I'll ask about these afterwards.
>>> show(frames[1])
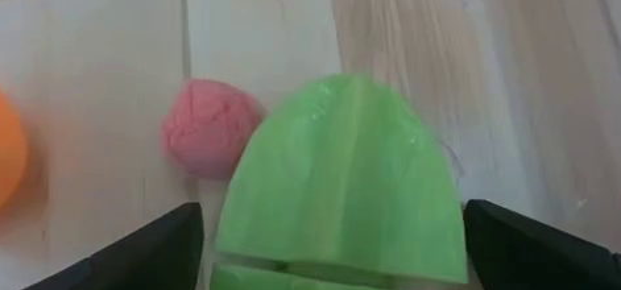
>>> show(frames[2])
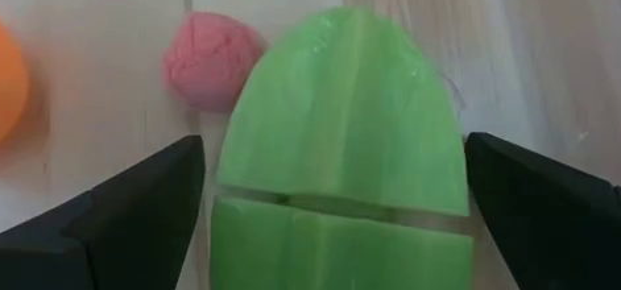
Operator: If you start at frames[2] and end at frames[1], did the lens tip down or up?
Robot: up
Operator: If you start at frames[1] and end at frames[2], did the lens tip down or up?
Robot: down
